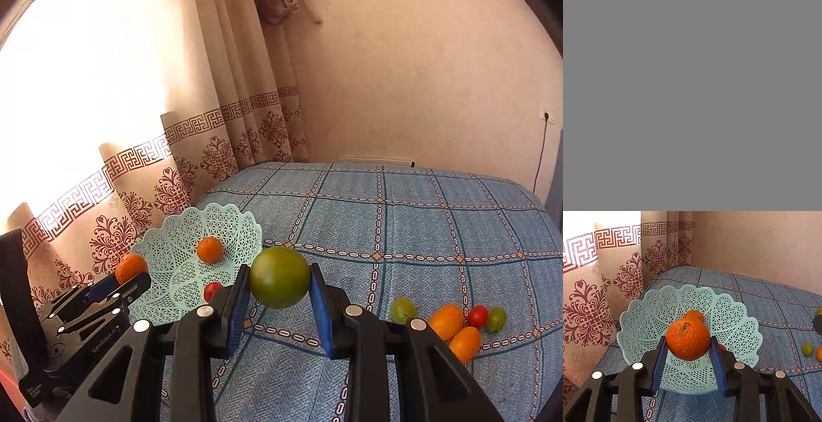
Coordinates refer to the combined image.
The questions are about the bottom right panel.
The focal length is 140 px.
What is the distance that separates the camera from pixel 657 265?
0.483 meters

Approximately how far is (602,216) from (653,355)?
319 mm

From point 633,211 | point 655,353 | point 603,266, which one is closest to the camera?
point 655,353

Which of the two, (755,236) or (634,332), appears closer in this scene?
(634,332)

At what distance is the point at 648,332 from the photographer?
227 millimetres

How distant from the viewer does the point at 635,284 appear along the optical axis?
1.094ft

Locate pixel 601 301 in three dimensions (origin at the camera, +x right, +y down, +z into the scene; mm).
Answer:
(-162, -23, 206)

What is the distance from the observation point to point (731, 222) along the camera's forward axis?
848 mm

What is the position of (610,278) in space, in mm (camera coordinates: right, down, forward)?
(-212, -94, 304)

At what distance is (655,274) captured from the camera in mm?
501

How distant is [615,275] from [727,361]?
0.333 metres

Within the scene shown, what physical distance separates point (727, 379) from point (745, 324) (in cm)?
17.2

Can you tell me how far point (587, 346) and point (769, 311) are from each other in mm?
429

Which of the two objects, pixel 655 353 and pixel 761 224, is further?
pixel 761 224

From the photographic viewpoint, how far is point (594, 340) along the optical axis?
216mm

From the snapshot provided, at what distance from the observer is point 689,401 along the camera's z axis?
0.520 ft

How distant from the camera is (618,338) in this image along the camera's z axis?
15.2 cm
